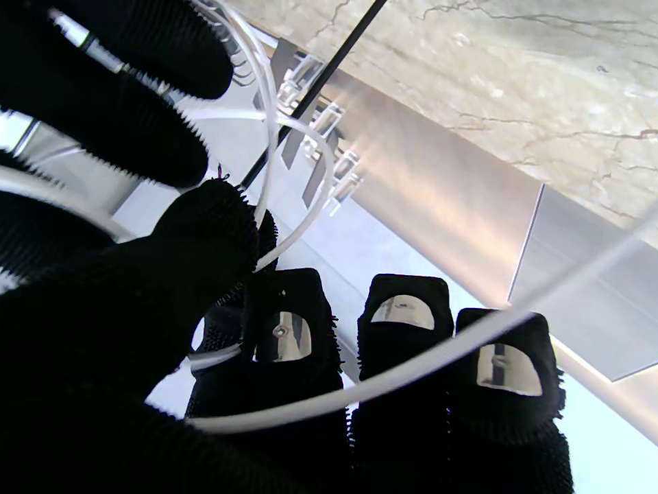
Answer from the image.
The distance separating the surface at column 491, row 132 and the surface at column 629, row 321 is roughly 9 inches.
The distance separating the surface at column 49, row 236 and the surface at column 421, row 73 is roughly 15 inches.
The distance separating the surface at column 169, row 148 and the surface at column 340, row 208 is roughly 17 inches.
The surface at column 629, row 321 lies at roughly 14 inches from the camera.
